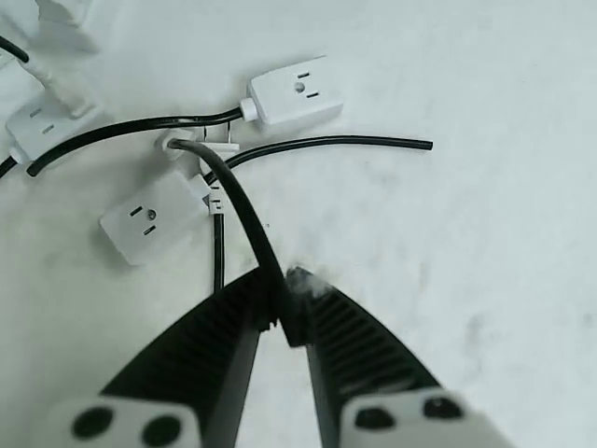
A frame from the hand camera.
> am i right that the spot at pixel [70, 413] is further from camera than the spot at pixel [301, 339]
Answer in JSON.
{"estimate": false}
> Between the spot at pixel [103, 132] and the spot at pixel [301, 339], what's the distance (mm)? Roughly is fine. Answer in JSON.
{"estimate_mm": 166}
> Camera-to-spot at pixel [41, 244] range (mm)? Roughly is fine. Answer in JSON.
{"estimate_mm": 232}
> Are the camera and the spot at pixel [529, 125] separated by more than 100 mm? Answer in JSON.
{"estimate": true}
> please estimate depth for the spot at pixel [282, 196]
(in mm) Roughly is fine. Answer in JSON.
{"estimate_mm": 235}
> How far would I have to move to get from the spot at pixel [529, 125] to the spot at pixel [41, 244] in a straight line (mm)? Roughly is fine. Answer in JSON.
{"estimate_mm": 279}
